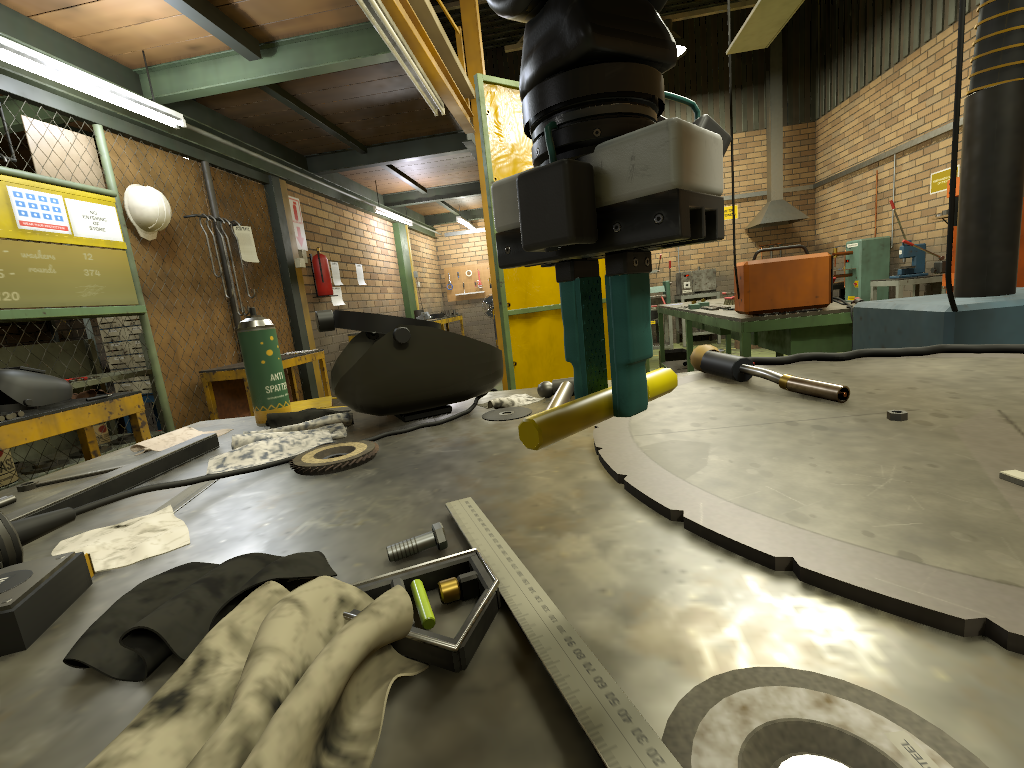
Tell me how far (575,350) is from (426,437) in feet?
1.568

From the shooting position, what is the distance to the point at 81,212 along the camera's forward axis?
2.378 meters

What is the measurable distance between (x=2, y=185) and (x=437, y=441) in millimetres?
2687

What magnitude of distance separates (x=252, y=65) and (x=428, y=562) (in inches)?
132.64

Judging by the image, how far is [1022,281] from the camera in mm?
3922

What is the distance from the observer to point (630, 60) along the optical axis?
0.696ft

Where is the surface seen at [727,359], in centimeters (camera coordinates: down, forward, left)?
(-4.1, 80.5, -36.5)

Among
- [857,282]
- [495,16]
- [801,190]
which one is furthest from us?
[801,190]

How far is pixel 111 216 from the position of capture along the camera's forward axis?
8.309ft

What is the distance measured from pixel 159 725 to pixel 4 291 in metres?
2.769

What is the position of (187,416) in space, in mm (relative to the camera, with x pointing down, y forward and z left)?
(204, 2981, 2034)

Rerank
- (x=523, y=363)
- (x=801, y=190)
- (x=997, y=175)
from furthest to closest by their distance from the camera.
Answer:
(x=801, y=190)
(x=523, y=363)
(x=997, y=175)

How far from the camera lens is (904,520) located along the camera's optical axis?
326mm

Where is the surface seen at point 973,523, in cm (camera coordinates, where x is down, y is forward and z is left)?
(9.2, 31.3, -30.4)

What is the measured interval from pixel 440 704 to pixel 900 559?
0.277m

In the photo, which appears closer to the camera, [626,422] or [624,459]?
[624,459]

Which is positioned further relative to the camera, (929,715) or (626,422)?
(626,422)

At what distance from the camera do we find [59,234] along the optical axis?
7.460 ft

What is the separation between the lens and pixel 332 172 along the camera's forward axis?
4551 mm

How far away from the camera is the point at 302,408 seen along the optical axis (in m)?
2.937

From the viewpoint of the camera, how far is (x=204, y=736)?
219mm

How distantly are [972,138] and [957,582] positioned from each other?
1.657 m

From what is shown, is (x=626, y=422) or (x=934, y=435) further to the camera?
(x=626, y=422)
